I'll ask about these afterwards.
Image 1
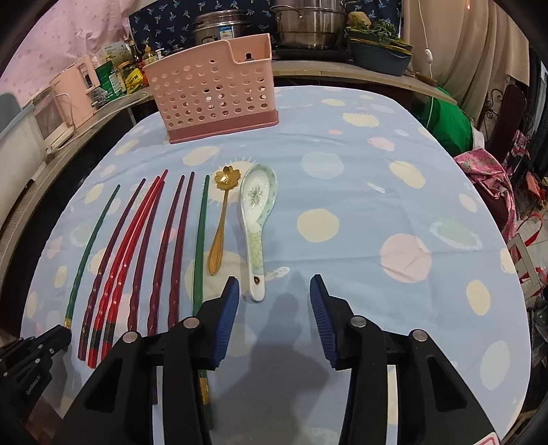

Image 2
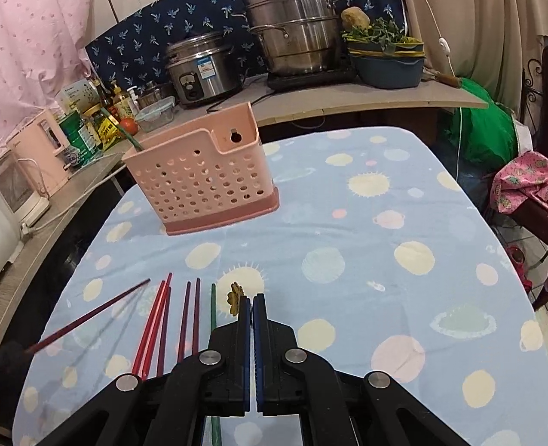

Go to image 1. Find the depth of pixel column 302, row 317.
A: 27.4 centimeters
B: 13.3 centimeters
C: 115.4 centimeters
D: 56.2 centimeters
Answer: B
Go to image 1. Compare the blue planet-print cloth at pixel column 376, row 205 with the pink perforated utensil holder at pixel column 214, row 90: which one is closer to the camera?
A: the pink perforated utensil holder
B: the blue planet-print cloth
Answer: B
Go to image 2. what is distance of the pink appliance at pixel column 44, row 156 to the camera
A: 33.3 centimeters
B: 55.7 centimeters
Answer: B
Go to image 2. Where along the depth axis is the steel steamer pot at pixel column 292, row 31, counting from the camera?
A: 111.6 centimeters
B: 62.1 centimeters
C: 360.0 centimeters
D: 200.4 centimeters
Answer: B
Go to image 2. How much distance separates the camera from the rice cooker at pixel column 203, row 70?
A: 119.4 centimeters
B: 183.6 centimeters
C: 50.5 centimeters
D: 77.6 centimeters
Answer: D
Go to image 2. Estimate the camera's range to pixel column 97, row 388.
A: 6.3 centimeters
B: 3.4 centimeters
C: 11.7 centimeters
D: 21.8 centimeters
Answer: D
